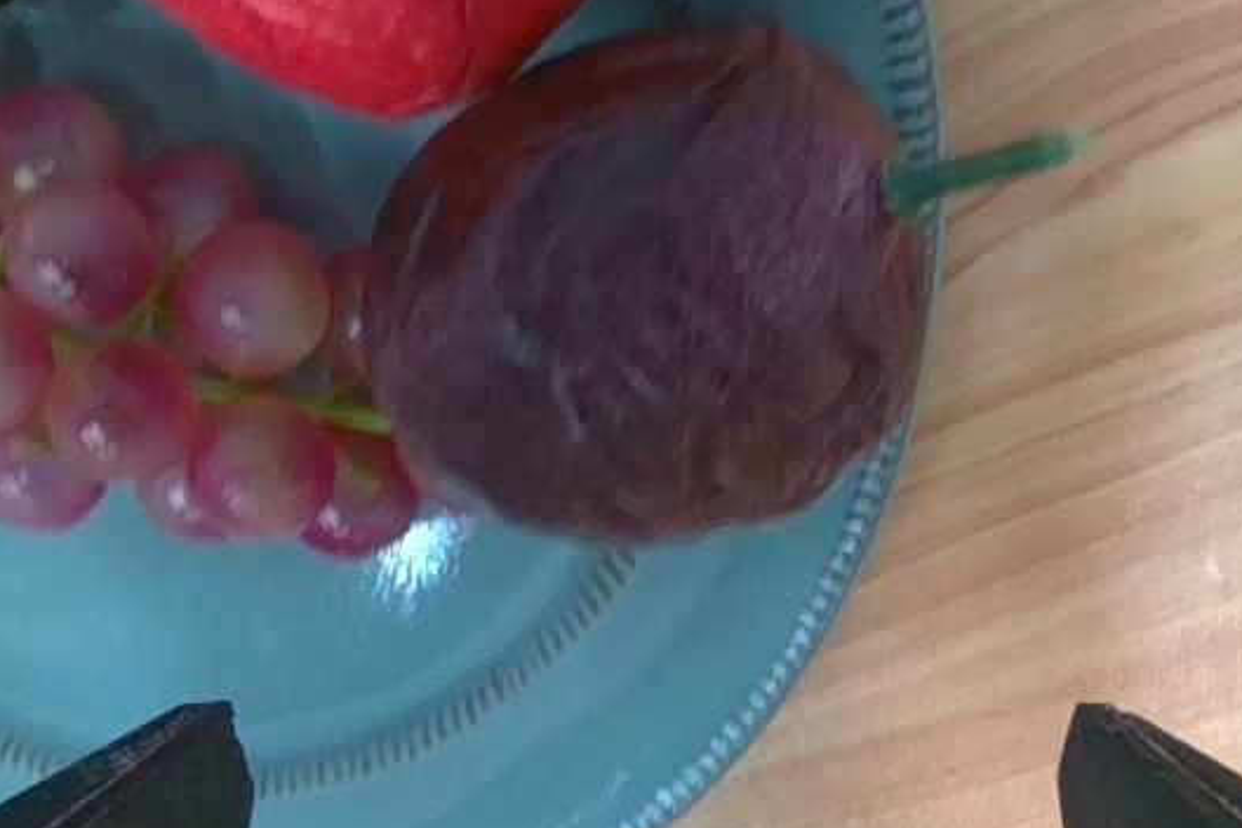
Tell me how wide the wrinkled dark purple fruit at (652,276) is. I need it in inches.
2.3 inches
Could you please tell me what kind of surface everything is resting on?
A light wood-grain surface.
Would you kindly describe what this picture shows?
A close view from above shows a bunch of reddish grapes, a wrinkled dark purple fruit with a green stem and part of a bright red item on a teal dish, with two dark gripper tips at the bottom edge.
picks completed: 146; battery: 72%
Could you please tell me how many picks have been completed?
146 picks.
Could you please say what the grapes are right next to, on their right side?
The grapes are next to the wrinkled dark purple fruit.
